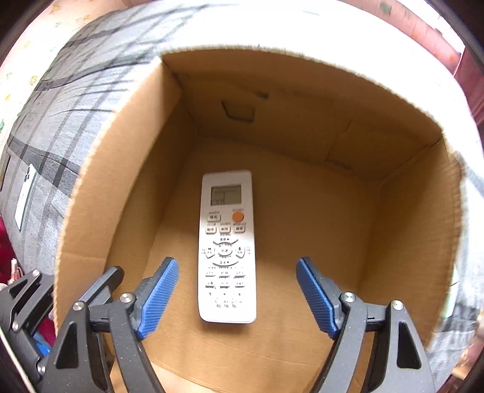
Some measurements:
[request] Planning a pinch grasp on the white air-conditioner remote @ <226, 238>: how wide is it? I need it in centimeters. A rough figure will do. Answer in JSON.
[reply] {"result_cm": 5}
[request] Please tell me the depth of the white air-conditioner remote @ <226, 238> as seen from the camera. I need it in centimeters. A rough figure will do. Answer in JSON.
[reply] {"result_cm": 15}
